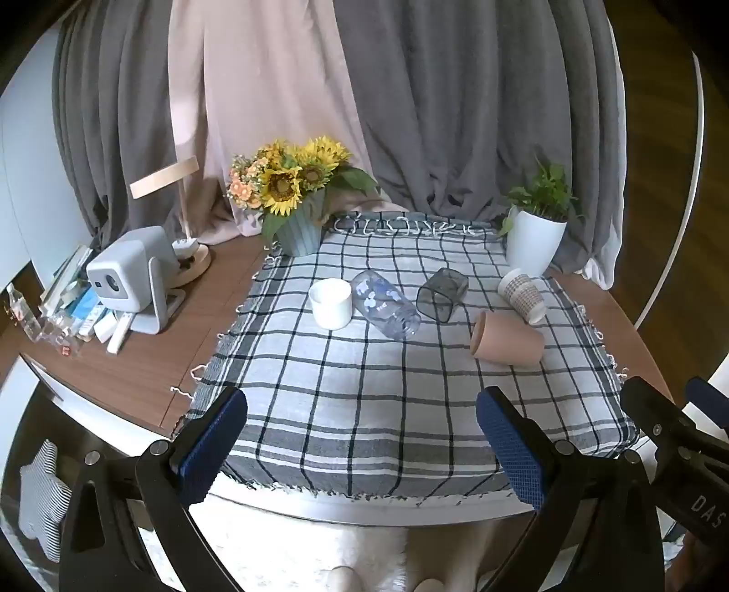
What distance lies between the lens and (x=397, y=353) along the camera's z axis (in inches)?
16.74

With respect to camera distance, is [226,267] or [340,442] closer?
[340,442]

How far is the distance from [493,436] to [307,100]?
0.719 metres

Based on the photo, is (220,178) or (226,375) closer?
(226,375)

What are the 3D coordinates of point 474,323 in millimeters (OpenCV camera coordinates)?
(201, 24, 472)

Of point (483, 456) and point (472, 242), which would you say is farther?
point (472, 242)

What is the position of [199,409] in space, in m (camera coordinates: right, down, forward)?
(-0.239, 0.148, 0.346)

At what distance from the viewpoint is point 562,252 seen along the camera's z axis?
0.587 metres

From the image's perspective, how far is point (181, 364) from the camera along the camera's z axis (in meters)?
0.413

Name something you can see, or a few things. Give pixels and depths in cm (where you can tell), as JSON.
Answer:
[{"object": "pink cup", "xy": [506, 339], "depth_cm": 36.2}, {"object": "white plant pot", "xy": [534, 244], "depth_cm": 52.0}, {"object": "clear printed cup", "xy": [386, 304]}, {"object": "desk", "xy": [151, 364], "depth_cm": 40.7}, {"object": "patterned paper cup", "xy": [522, 295], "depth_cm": 45.4}, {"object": "smoky glass cup", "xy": [442, 294]}]

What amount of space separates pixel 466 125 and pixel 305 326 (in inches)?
22.56

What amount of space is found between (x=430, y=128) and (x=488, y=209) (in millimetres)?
281

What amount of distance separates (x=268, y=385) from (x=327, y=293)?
17.9 centimetres

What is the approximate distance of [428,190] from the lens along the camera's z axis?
666mm

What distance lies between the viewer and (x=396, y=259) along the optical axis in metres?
0.633

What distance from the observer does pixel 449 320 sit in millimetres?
477

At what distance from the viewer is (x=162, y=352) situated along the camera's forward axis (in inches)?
16.99

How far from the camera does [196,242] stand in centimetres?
66.4
